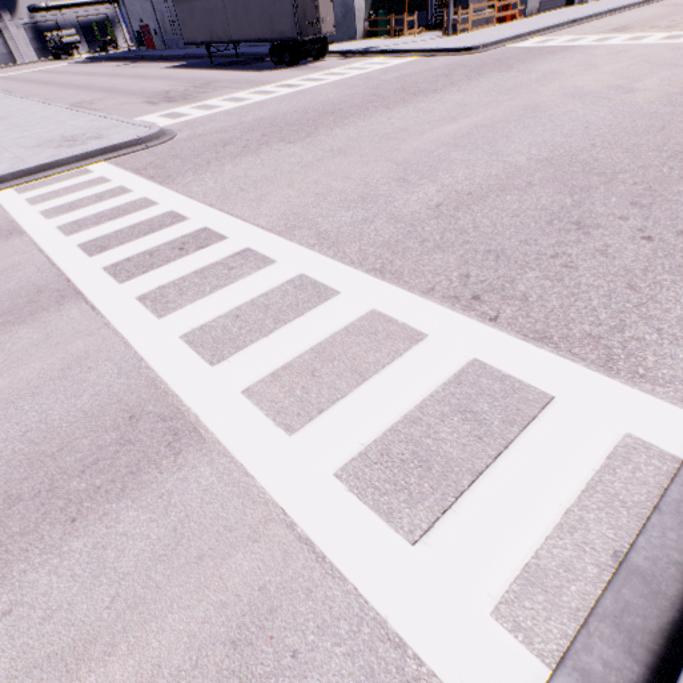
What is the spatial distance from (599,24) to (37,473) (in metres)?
33.1

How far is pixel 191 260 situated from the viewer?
672 centimetres

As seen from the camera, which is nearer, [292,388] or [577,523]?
[577,523]

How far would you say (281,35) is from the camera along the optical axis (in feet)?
83.4

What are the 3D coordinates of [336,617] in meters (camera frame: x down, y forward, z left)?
(1.68, 2.49, 0.03)

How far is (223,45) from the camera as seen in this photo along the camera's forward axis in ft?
142

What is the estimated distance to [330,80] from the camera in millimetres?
19814

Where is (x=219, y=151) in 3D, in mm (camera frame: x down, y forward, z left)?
(-5135, 11973, 3327)

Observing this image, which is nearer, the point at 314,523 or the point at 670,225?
the point at 314,523

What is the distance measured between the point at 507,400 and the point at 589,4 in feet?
139

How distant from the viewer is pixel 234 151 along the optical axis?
38.6ft

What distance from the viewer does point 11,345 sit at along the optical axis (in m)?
5.36

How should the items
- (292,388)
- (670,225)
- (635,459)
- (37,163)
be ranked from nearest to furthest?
(635,459) < (292,388) < (670,225) < (37,163)

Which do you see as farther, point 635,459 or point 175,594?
point 635,459

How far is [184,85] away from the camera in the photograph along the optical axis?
24.4 meters

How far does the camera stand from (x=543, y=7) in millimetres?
31588

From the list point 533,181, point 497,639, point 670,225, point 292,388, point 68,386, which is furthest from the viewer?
point 533,181

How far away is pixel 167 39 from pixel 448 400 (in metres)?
61.6

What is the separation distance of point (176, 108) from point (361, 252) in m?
16.5

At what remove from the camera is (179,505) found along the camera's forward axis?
3246 millimetres

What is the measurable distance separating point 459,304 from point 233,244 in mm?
3895

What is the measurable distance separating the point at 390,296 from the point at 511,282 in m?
1.47

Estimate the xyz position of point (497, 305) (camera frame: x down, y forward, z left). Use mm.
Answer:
(-393, 4853, -1769)
